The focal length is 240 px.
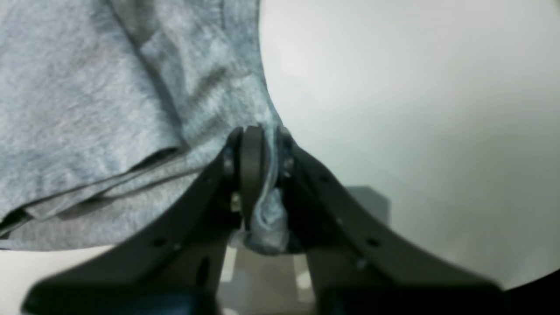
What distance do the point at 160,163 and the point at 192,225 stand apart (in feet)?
0.232

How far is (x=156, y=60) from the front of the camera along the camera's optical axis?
12.4cm

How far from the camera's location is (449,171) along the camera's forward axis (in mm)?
122

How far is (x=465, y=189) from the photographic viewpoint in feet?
0.399

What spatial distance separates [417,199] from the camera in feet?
0.408

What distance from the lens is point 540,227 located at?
0.120 m

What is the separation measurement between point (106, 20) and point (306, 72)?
105 mm

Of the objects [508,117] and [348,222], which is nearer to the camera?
[348,222]

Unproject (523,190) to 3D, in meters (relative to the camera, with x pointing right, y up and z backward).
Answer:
(0.123, -0.017, -0.119)

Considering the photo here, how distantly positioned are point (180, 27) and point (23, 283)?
0.186 metres

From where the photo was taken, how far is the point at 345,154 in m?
0.126

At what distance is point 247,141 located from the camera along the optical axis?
9.7 cm

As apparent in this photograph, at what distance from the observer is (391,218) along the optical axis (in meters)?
0.127

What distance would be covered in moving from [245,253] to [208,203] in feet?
0.242

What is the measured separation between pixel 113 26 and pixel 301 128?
0.110 metres

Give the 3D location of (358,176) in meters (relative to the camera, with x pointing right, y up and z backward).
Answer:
(0.042, -0.010, -0.127)

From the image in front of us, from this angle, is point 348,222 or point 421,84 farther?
point 421,84

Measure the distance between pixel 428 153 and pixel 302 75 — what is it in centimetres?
7.6

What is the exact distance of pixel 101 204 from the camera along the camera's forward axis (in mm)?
128

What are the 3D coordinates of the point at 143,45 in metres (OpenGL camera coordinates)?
(-0.072, 0.059, -0.125)
